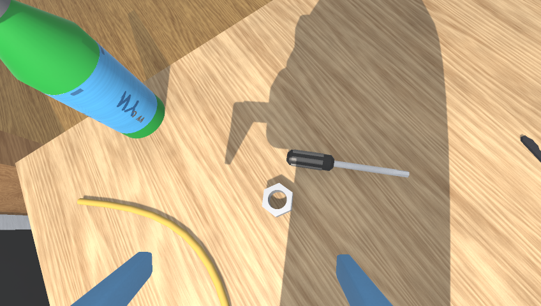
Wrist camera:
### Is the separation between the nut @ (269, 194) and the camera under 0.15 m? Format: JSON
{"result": false}

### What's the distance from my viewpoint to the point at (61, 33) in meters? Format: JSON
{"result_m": 0.154}

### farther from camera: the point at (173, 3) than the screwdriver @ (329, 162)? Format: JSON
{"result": true}

